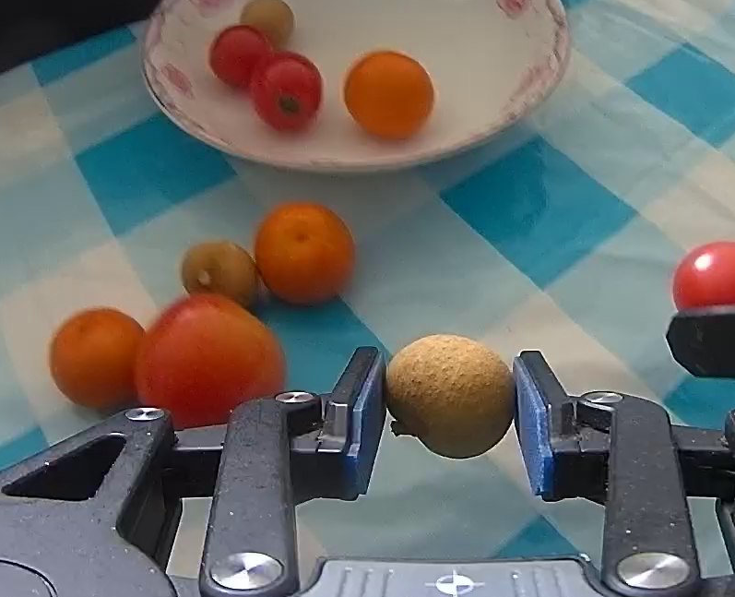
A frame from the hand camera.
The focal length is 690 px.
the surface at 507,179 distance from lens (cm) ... 26
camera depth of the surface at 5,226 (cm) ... 25
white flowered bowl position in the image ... 510,17
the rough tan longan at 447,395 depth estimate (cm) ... 14
